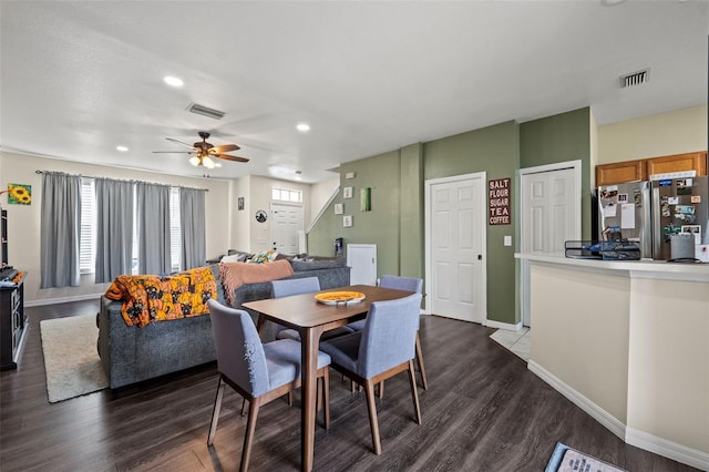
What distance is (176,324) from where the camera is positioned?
2484 mm

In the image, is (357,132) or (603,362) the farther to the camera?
(357,132)

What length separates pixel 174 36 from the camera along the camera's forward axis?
2125 mm

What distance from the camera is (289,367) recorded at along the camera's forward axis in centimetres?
161

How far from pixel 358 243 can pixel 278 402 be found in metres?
3.75

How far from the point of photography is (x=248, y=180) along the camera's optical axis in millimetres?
7098

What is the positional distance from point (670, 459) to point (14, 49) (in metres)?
5.10

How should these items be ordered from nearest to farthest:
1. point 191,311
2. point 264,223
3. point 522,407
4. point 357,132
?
point 522,407
point 191,311
point 357,132
point 264,223

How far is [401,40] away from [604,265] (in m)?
2.05

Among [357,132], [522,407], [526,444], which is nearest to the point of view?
[526,444]

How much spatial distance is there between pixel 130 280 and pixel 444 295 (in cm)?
383

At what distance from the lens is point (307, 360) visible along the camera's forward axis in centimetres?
154

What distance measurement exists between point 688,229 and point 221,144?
17.2ft

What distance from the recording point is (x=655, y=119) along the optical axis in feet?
11.7

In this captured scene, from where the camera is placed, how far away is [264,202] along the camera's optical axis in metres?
7.38

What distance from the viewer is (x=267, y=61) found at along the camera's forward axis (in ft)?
8.03

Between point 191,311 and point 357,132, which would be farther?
point 357,132

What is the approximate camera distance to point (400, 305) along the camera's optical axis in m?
1.67

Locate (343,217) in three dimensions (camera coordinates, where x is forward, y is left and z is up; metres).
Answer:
(5.95, 0.21, 0.37)

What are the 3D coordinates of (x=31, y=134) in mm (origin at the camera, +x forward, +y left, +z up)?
(4062, 4477, 1405)

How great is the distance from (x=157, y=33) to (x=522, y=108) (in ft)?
11.8

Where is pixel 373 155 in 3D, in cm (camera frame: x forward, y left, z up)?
(540, -36, 148)

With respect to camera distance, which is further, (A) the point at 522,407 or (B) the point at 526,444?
(A) the point at 522,407
